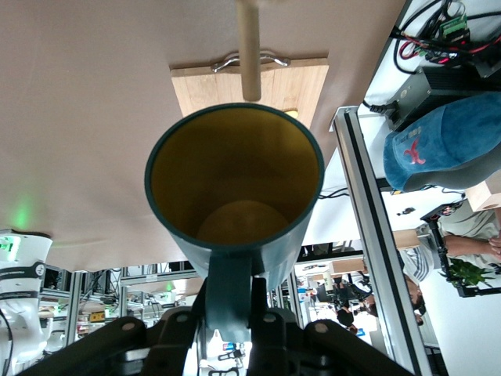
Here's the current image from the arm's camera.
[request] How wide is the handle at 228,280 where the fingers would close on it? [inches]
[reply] 0.7in.
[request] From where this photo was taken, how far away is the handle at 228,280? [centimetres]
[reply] 11.8cm.
